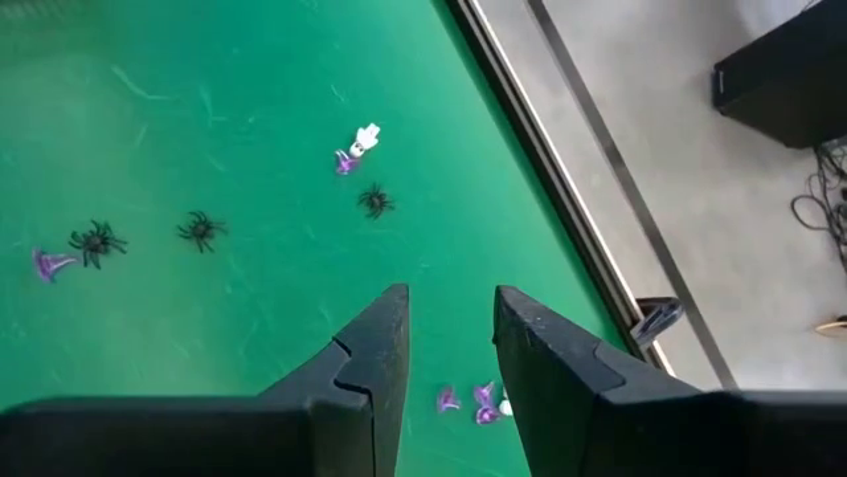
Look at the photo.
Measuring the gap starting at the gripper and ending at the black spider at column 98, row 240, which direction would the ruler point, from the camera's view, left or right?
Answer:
Left.
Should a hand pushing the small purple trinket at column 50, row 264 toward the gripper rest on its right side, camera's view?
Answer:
No.
